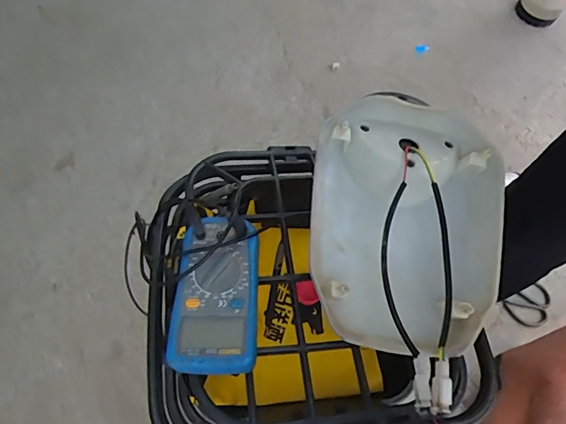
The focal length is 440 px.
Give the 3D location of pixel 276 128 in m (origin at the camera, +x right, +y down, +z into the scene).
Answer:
(-0.018, -0.221, 1.151)

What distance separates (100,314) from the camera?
3.207ft

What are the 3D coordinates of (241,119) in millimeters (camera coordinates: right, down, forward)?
(-109, -245, 1154)

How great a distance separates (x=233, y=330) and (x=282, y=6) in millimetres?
1237

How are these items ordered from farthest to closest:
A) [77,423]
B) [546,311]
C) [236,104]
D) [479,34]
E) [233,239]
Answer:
[479,34], [236,104], [546,311], [77,423], [233,239]

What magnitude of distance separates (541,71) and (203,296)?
131.8 cm

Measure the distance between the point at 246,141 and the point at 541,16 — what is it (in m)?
1.014

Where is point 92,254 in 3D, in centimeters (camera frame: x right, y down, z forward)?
(-44.1, 9.9, 101.2)

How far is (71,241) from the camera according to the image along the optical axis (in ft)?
3.378

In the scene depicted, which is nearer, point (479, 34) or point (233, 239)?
point (233, 239)

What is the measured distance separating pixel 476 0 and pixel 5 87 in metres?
1.432

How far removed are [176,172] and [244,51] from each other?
0.438 m

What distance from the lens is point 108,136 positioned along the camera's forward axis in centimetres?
113.7

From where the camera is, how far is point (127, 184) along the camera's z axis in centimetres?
107.0

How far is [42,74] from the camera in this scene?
1154 mm

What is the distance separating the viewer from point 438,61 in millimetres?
1298

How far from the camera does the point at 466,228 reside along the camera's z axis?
427 millimetres

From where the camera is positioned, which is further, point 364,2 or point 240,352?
point 364,2

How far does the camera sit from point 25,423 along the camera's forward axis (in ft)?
2.947

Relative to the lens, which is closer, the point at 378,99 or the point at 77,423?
the point at 378,99

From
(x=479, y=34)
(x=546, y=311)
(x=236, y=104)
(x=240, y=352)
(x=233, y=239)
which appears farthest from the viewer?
(x=479, y=34)

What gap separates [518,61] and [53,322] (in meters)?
1.432

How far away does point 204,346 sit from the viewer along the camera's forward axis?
0.347 metres
